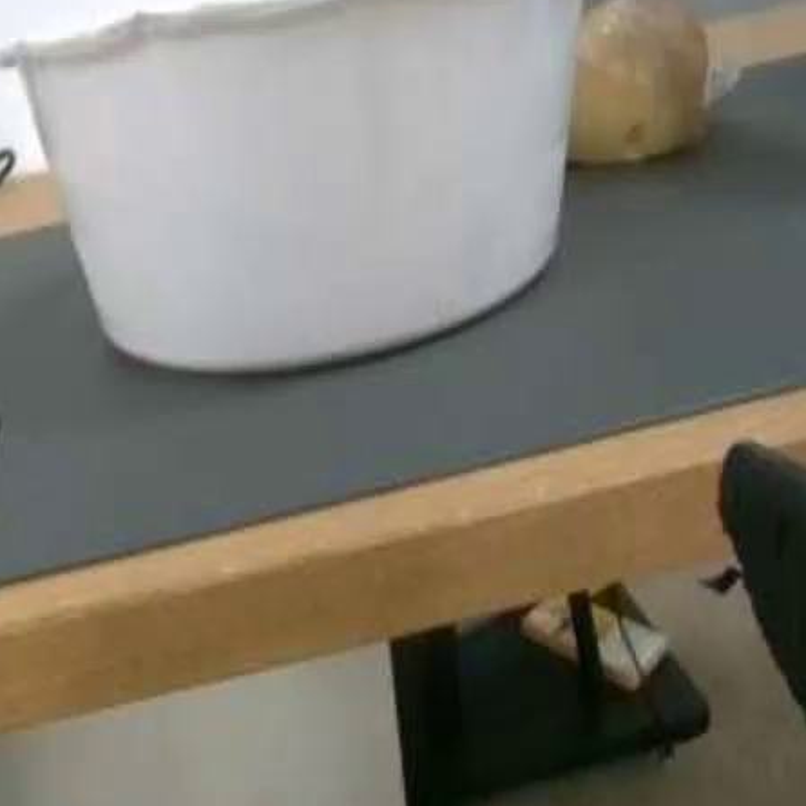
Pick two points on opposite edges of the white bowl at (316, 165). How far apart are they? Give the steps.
Physical size ≈ 18.2 cm
Edges: (70, 219), (569, 110)
Apparent size = √((569 − 70)² + (219 − 110)²) = 511 px
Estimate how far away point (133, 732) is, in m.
1.046
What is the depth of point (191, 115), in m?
0.268
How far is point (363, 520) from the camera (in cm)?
24.1
